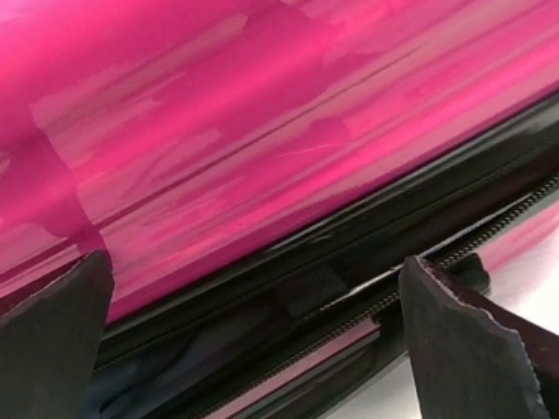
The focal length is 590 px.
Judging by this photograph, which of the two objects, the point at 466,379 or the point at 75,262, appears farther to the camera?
the point at 75,262

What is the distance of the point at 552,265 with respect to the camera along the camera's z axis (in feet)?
0.922

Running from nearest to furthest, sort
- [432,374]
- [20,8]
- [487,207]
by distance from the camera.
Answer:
[20,8] < [432,374] < [487,207]

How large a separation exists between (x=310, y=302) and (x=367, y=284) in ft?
0.060

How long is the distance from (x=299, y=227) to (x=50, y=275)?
6.4 cm

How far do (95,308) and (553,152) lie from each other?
14.0 cm

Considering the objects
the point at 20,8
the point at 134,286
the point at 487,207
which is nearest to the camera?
the point at 20,8

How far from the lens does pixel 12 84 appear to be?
0.102 metres

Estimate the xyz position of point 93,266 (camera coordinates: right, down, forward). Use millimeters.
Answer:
(-44, 13, 138)

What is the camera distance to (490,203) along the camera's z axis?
0.181m

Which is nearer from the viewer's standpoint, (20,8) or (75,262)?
(20,8)

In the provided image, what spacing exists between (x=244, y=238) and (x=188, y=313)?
30 mm

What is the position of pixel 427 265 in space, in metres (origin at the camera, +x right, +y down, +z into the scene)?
(0.034, 0.013, 0.137)

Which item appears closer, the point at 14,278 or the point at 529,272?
the point at 14,278

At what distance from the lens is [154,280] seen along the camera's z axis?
0.154 metres

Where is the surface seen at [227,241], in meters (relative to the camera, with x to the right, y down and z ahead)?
(-0.013, 0.008, 0.153)

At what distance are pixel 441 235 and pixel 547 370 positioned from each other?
0.341ft

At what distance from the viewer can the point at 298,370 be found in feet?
0.650

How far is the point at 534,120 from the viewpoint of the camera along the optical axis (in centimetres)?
16.1

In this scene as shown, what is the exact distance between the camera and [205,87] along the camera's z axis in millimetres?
116

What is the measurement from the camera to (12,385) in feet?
0.319

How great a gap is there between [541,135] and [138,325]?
12.7 cm

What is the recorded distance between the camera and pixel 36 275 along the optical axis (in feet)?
0.448
